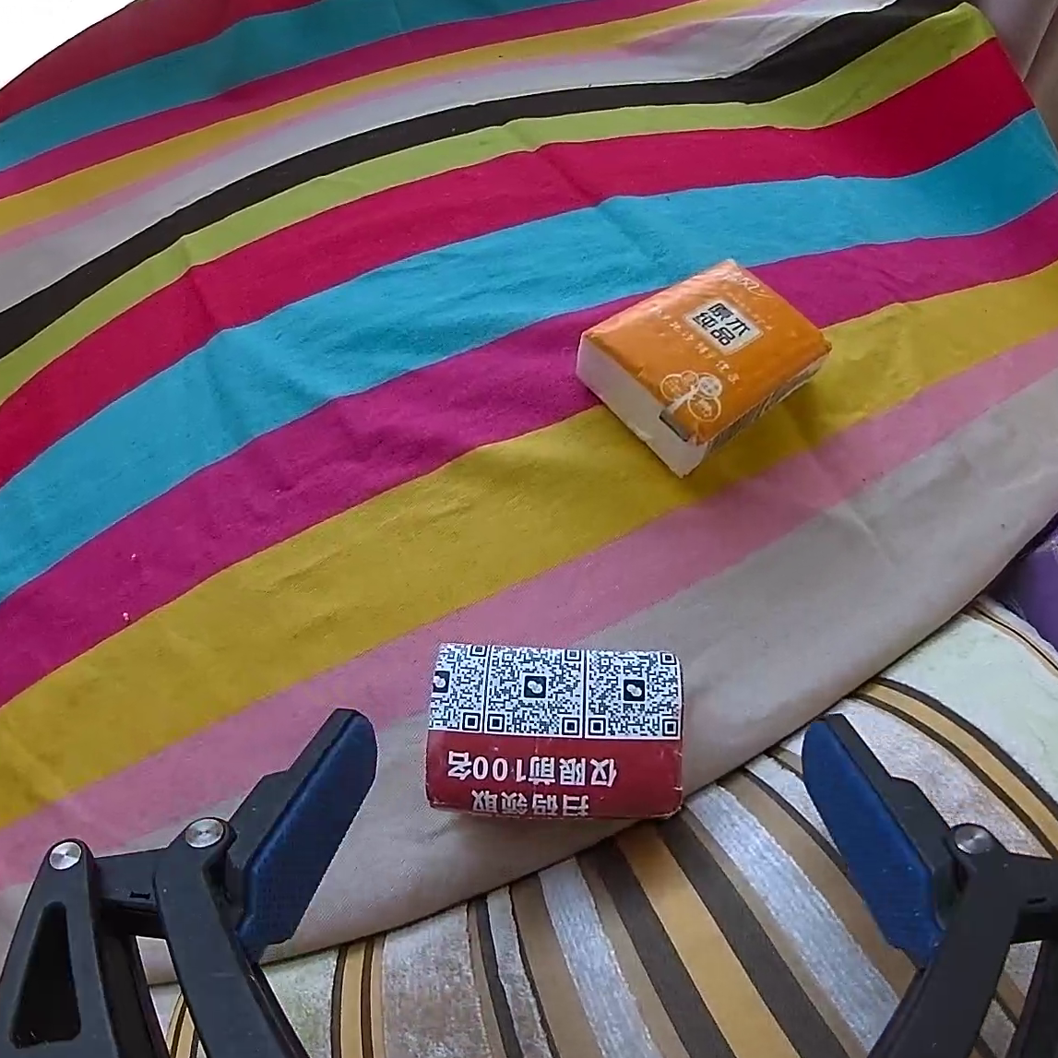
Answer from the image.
<question>Which direction, right or left as seen in the image, should the red pack at (x=532, y=732) be nudged to get it closer to the orange pack at (x=707, y=353)?</question>
<answer>right</answer>
<question>If you nudge a selection box from the orange pack at (x=707, y=353) to the red pack at (x=532, y=732) on this image using arrow keys, do you press left or right?</question>
<answer>left</answer>
<question>If the photo is rotated 90 degrees clockwise, which ends up farther left: the orange pack at (x=707, y=353) or the red pack at (x=532, y=732)?</question>
<answer>the red pack</answer>
